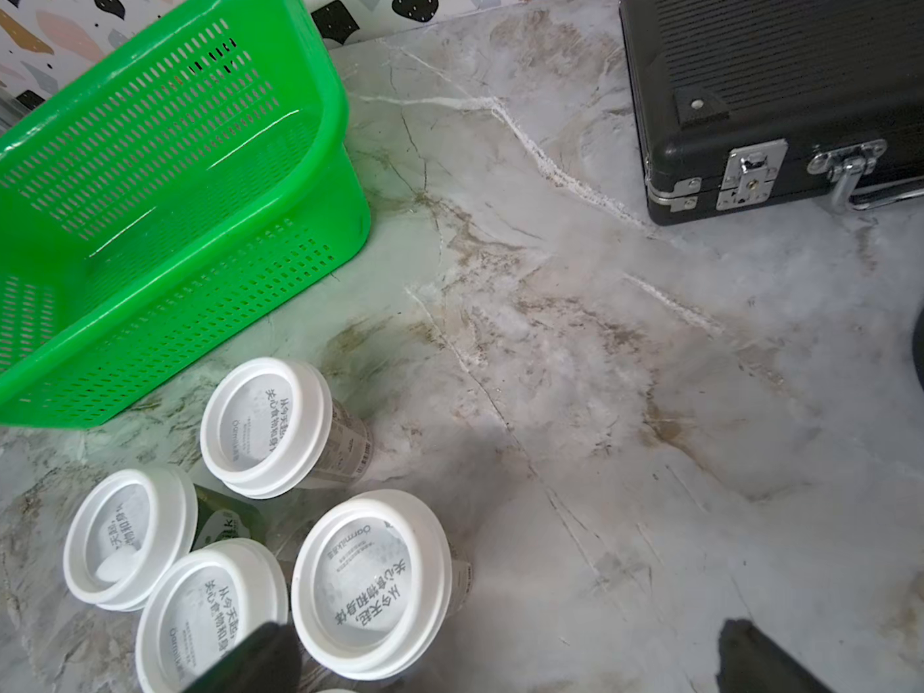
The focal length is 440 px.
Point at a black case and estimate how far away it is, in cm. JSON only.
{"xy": [869, 102], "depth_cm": 21.1}
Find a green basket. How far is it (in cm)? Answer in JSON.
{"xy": [164, 203], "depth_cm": 43.8}
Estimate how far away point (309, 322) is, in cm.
34.7
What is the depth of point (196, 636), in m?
0.208
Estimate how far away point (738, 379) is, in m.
0.246
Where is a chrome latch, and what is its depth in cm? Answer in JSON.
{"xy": [751, 171], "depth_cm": 23.4}
